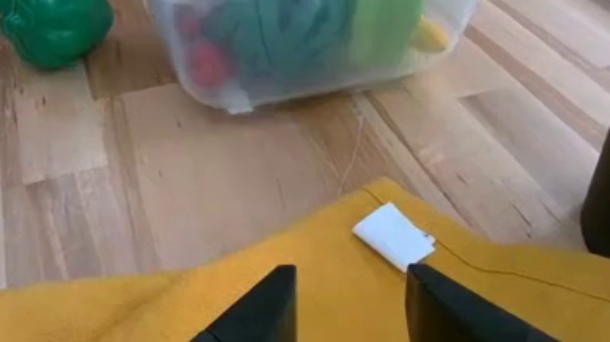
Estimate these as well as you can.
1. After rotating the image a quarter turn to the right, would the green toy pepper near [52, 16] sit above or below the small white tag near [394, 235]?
Above.
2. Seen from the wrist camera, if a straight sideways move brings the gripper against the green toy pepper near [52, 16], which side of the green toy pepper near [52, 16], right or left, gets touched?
Right.
